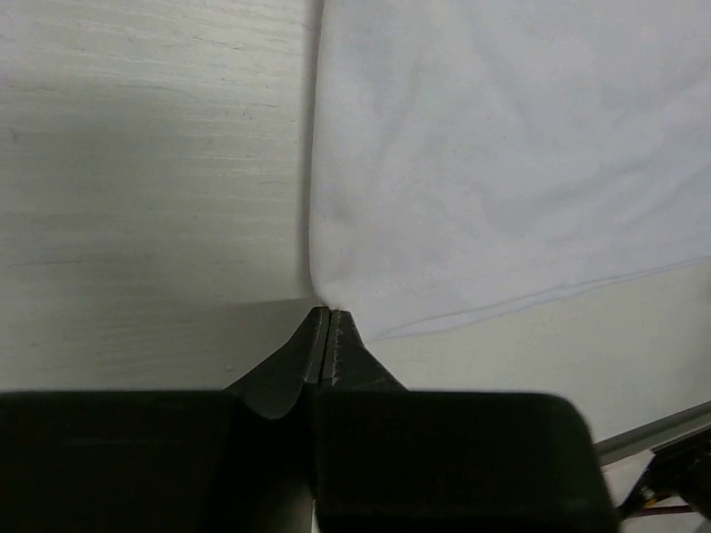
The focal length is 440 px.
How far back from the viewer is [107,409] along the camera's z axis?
0.109ft

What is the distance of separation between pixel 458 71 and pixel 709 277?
0.845 feet

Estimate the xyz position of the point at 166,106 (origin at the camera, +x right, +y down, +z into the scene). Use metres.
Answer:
(-0.045, -0.041, 0.107)

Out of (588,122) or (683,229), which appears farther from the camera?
(683,229)

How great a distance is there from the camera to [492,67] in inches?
5.58

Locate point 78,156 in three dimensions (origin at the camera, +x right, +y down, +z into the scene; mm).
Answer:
(-65, -28, 104)

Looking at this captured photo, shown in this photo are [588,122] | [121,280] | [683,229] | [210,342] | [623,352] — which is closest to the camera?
[121,280]

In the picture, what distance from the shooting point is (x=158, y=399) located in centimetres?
3.4

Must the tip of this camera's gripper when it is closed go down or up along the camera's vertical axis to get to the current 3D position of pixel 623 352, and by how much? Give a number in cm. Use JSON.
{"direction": "down", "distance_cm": 3.6}

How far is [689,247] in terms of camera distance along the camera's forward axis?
9.90 inches

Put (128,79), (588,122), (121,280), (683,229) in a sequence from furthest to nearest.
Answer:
(683,229)
(588,122)
(121,280)
(128,79)

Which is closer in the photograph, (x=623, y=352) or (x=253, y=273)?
(x=253, y=273)

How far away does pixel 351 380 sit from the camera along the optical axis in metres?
0.085

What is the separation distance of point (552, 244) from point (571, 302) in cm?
4.7

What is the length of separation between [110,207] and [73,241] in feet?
0.043

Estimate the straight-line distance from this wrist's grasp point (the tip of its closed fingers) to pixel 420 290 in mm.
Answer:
43

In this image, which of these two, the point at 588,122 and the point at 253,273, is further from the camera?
the point at 588,122

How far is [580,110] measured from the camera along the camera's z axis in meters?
0.167

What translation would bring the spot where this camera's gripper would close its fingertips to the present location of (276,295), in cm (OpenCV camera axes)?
(-1.8, -0.8, -0.3)

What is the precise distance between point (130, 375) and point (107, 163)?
6.7 cm

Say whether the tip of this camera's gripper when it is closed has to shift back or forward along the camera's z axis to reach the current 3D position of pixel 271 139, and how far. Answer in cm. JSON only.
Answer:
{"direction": "back", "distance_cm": 2.7}

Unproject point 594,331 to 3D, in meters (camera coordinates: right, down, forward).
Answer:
(0.143, 0.035, 0.251)

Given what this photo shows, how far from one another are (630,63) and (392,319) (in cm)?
13.5

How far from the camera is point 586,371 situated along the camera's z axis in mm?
269

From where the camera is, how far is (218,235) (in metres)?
0.128

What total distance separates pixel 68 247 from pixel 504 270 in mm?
162

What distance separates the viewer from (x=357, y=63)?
122 millimetres
